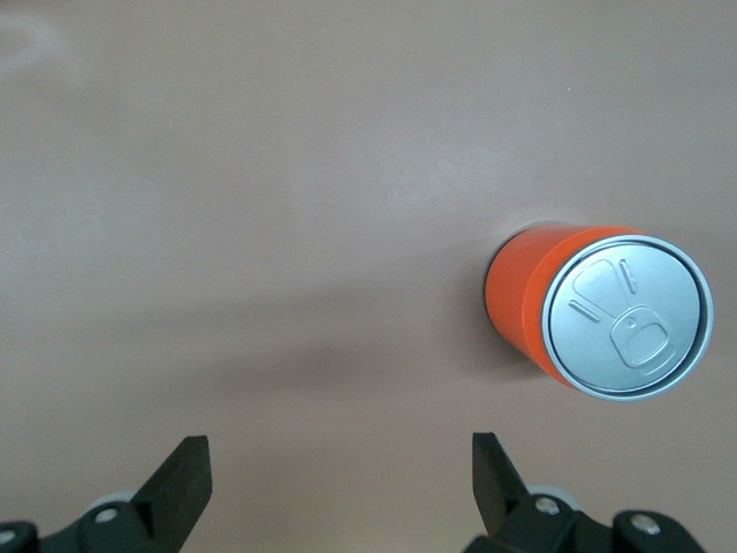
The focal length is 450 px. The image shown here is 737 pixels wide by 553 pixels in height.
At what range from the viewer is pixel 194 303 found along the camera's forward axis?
64.1 cm

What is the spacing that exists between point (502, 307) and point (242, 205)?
1.232 ft

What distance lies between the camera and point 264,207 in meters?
0.622

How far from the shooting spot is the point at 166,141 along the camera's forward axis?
61.3cm

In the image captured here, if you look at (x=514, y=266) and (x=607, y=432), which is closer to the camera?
(x=514, y=266)

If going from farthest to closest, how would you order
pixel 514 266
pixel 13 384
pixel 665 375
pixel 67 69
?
pixel 13 384, pixel 67 69, pixel 514 266, pixel 665 375

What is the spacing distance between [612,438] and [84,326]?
31.33 inches

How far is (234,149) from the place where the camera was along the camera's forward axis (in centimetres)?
61.3

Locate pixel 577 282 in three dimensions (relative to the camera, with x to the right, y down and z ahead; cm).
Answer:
(19.9, 0.4, 42.8)

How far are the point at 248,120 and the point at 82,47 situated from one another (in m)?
0.244

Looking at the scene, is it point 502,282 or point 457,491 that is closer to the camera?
point 502,282

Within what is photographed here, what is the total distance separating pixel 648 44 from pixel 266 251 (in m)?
0.586

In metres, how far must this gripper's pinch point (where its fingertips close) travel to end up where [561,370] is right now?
0.338

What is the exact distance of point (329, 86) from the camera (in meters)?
0.600

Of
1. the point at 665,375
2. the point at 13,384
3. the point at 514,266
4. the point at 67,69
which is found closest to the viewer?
the point at 665,375

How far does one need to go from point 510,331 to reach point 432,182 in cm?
22.6

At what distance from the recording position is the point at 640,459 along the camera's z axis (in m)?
0.660

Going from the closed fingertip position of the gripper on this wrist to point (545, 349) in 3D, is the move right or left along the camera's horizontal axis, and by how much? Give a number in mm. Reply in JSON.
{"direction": "right", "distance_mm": 183}

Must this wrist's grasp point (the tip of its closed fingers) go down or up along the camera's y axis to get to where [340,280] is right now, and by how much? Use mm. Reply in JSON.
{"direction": "up", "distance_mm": 57}

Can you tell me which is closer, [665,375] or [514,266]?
[665,375]

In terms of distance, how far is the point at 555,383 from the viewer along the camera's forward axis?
2.127ft

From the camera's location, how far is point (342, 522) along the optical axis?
68.1cm

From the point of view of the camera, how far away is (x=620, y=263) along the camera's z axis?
42.4 cm

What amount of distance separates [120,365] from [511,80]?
2.258ft

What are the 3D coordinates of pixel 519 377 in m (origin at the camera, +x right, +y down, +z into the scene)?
(0.216, 0.144, 0.648)

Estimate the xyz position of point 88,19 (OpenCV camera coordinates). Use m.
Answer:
(-0.381, -0.349, 0.595)

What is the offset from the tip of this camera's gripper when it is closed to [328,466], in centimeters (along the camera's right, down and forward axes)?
(-5.3, 22.3, 50.6)
